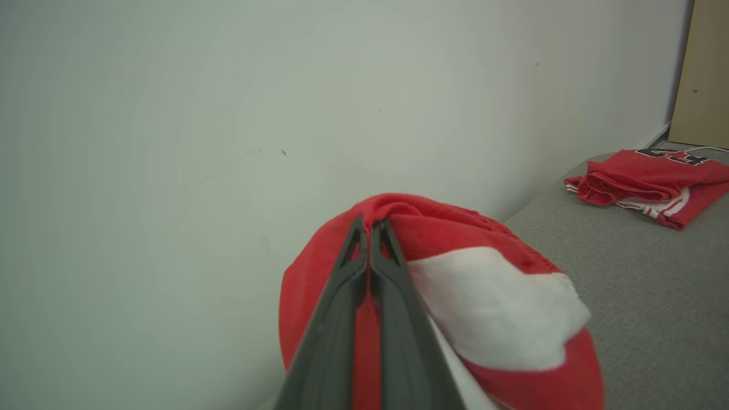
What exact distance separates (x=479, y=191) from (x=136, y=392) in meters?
0.65

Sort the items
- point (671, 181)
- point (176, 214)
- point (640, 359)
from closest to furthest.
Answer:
point (640, 359)
point (176, 214)
point (671, 181)

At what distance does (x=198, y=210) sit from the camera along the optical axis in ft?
1.13

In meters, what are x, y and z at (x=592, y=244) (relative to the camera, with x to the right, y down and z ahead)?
(0.346, 0.072, 0.407)

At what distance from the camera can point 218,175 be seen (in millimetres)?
347

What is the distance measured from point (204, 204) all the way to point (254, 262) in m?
0.10

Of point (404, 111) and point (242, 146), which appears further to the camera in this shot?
point (404, 111)

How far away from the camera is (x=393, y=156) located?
46.1cm

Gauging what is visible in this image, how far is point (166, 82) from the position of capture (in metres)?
0.30

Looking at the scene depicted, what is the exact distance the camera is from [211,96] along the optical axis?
326mm

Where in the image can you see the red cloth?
[484,296]

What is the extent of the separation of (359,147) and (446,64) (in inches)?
8.34

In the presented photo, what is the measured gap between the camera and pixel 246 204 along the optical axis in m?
0.37

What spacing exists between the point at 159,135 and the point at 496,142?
567 millimetres

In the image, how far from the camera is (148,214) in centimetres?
32.1

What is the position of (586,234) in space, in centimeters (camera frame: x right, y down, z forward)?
(35.3, 6.2, 42.9)

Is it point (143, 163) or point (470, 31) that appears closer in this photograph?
point (143, 163)

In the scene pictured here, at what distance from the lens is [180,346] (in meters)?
0.37

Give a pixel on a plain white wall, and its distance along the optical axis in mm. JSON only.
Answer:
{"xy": [171, 114], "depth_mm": 312}
